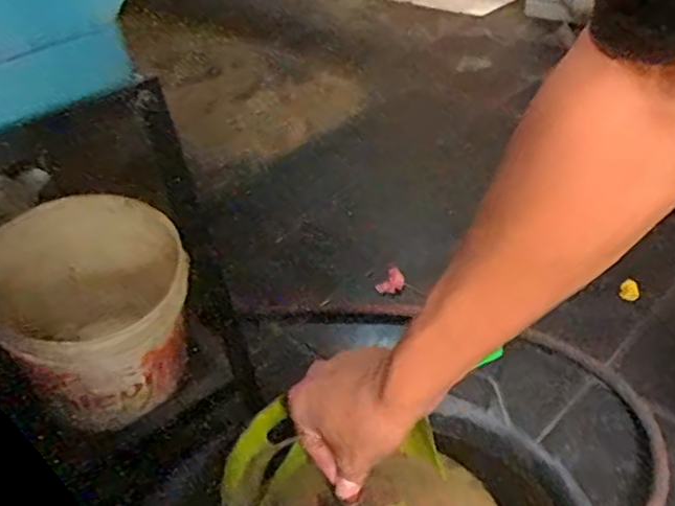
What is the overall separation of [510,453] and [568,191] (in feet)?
1.37

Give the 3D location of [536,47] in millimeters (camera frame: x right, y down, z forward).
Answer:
(520, -539, 1822)

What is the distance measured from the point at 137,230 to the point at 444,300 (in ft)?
1.73

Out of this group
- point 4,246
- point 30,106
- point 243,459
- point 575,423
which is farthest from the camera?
point 575,423

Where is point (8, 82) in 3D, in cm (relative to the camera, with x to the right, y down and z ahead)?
(-28.0, -14.6, 62.2)

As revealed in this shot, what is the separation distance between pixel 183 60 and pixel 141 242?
1168 mm

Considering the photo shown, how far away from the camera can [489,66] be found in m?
1.83

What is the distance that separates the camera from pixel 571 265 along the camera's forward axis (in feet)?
1.19

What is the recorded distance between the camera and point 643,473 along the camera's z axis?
823mm

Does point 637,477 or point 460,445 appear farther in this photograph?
point 637,477

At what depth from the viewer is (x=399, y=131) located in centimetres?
154.1

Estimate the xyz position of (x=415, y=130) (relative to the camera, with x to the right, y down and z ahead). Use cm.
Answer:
(18.1, -28.3, 161.6)

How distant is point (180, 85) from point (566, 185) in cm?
166.5

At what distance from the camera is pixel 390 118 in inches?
63.00

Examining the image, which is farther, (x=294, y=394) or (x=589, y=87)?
(x=294, y=394)

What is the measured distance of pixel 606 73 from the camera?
0.30 metres

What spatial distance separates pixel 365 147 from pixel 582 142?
1193 mm

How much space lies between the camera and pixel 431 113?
1723 mm

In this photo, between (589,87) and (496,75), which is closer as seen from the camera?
(589,87)

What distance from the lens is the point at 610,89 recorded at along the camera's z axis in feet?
1.00

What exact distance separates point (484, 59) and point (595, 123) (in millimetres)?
1630

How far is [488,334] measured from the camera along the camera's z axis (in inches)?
15.88

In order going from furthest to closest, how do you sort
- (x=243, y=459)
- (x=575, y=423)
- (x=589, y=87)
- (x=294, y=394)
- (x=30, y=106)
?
(x=575, y=423) → (x=30, y=106) → (x=243, y=459) → (x=294, y=394) → (x=589, y=87)
